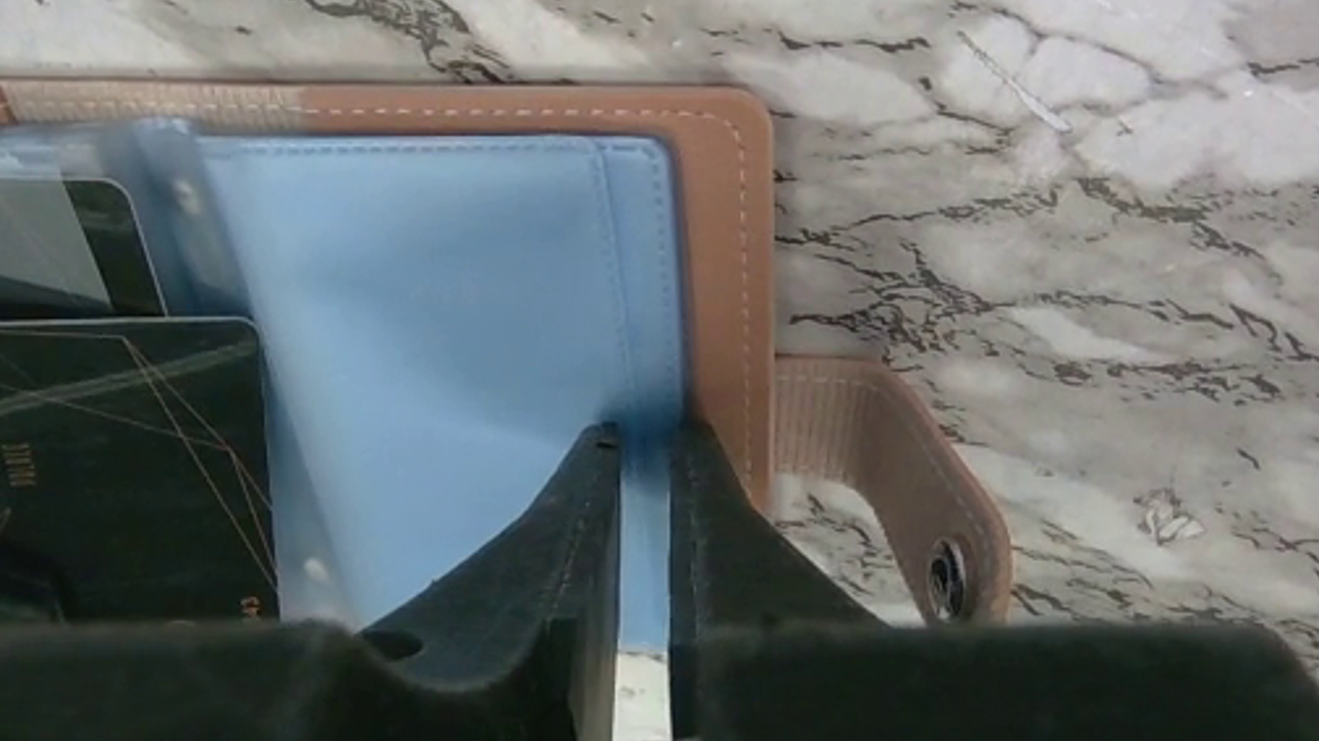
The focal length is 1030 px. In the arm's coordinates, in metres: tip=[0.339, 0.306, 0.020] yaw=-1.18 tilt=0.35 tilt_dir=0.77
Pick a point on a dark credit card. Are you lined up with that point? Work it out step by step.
Dark credit card: pixel (92, 449)
Where the gripper would land: (656, 445)
Gap right in the picture ~ -0.082 m
Gap up in the picture ~ 0.000 m
Picture right, in the arm's axes = (cos(yaw), sin(yaw)) = (cos(-1.18), sin(-1.18)) = (0.381, -0.925)
Picture up, in the arm's axes = (-sin(yaw), cos(yaw)) = (0.925, 0.381)
Move = gap right * picture right + gap up * picture up = -0.082 * (0.381, -0.925) + 0.000 * (0.925, 0.381) = (-0.031, 0.076) m
Goal = tip + move = (0.339, 0.306) + (-0.031, 0.076) = (0.308, 0.382) m
Distance to move = sqrt((-0.031)**2 + 0.076**2) = 0.082 m
Lined up (within 0.02 m)? 0.082 >= 0.02, so no
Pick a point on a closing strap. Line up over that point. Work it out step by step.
Closing strap: pixel (854, 428)
Where the gripper would land: (656, 445)
Gap right in the picture ~ 0.028 m
Gap up in the picture ~ 0.002 m
Picture right, in the arm's axes = (cos(yaw), sin(yaw)) = (cos(-1.18), sin(-1.18)) = (0.381, -0.925)
Picture up, in the arm's axes = (-sin(yaw), cos(yaw)) = (0.925, 0.381)
Move = gap right * picture right + gap up * picture up = 0.028 * (0.381, -0.925) + 0.002 * (0.925, 0.381) = (0.013, -0.025) m
Goal = tip + move = (0.339, 0.306) + (0.013, -0.025) = (0.352, 0.281) m
Distance to move = sqrt(0.013**2 + (-0.025)**2) = 0.028 m
Already lined up (within 0.02 m)? 0.028 >= 0.02, so no
